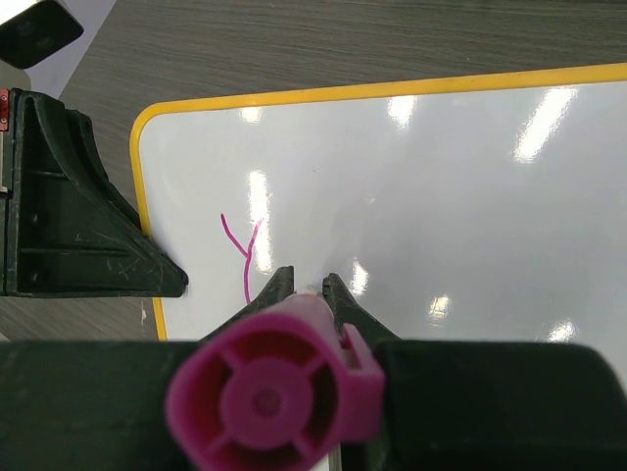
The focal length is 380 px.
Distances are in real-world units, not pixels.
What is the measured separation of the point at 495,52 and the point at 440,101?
247mm

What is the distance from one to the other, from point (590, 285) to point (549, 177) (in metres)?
0.044

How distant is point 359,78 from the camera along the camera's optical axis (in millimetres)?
376

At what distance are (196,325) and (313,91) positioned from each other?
0.149 meters

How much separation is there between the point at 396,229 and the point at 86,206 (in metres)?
0.159

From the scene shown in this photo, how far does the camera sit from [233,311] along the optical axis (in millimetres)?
214

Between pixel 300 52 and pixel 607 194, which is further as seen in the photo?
pixel 300 52

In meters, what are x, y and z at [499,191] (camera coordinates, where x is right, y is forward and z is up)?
(0.071, 0.147, 0.017)

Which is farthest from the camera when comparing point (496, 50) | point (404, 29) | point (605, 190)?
point (404, 29)

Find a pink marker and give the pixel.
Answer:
[265,397]

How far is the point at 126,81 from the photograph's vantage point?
497 mm

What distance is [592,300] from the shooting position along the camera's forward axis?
14.5 centimetres

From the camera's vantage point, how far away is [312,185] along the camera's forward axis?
0.177 metres

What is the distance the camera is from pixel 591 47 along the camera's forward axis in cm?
30.7

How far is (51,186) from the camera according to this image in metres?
0.195

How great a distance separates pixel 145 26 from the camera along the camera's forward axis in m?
0.516

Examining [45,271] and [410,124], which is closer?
[410,124]

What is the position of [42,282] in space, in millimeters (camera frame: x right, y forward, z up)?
(-143, 200, -25)
